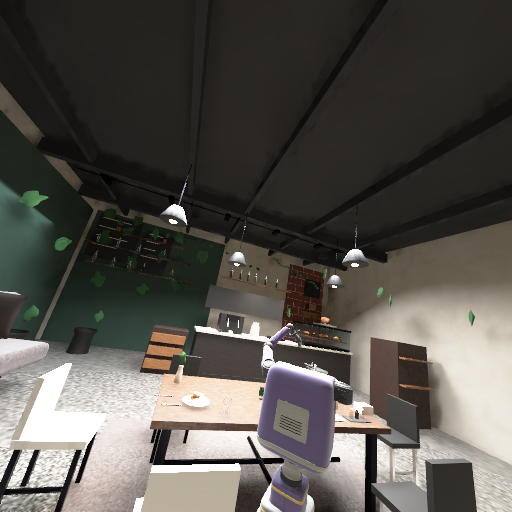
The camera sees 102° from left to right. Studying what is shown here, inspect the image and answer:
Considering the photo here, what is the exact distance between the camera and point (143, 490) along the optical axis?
5.679ft

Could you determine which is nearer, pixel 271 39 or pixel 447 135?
pixel 271 39

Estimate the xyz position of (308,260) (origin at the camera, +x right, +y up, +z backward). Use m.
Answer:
(1.948, -0.167, -7.592)

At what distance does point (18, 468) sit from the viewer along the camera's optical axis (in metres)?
1.730

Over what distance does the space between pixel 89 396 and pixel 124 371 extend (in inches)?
51.82

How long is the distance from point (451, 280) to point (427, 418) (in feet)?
9.971

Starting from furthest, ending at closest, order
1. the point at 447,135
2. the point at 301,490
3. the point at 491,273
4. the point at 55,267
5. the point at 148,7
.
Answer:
1. the point at 55,267
2. the point at 491,273
3. the point at 447,135
4. the point at 148,7
5. the point at 301,490

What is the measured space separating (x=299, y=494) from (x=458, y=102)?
3922 millimetres

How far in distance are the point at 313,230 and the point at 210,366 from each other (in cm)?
422.4

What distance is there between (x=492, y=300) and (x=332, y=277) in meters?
3.006

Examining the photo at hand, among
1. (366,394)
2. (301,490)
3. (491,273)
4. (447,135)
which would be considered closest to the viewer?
(301,490)

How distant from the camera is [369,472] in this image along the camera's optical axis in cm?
194.1

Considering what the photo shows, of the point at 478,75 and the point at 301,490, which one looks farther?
the point at 478,75

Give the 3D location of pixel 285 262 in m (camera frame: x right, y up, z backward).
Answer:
(1.222, -0.269, -8.472)

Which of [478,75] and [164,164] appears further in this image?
[164,164]

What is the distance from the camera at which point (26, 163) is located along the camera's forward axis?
12.305 ft

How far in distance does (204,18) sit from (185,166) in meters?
2.706

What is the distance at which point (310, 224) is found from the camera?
217.69 inches

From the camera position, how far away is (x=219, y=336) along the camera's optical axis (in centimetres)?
507.1

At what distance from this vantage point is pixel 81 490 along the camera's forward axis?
1.634 metres

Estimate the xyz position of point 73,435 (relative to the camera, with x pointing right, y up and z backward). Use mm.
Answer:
(-1369, -1346, -1535)

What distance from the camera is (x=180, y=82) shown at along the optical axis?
2.696 metres

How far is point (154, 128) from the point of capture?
3498 millimetres
